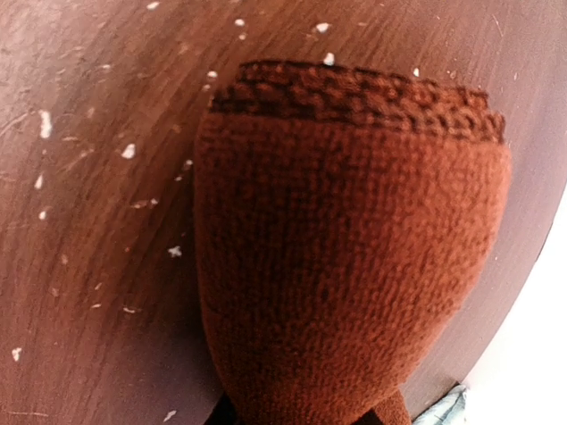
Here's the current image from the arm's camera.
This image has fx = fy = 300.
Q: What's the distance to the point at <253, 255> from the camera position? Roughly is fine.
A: Approximately 5 centimetres.
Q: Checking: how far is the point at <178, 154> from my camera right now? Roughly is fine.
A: 7 centimetres from the camera.
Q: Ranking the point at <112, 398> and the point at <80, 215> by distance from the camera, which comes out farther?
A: The point at <112, 398> is more distant.
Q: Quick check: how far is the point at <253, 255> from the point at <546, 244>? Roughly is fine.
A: Roughly 58 centimetres in a straight line.
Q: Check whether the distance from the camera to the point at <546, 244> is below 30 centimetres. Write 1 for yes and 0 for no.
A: 0
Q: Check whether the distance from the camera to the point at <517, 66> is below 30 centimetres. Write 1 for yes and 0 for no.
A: 1
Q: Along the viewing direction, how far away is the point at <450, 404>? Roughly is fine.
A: I'd say 35 centimetres.
